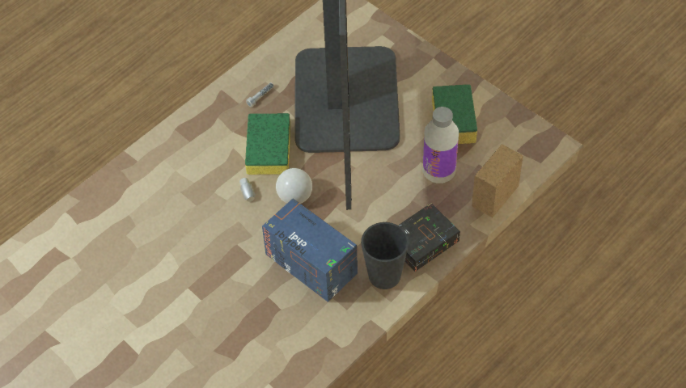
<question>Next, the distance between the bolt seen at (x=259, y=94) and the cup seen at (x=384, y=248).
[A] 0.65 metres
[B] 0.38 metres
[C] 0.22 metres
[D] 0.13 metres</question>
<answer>[B]</answer>
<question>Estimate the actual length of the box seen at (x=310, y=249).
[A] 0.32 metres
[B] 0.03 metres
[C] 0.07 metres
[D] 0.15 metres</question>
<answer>[D]</answer>
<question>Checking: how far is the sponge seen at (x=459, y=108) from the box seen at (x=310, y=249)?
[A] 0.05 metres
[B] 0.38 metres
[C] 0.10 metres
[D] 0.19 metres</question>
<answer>[B]</answer>
